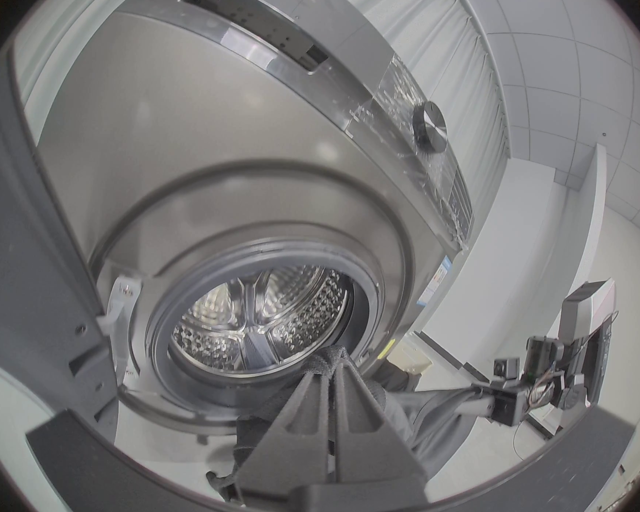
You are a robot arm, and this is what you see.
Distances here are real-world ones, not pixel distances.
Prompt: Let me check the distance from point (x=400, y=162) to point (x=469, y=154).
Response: 66.6 inches.

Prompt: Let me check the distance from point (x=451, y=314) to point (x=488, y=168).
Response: 70.3 inches.

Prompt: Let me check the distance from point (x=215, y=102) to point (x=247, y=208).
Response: 3.3 inches.

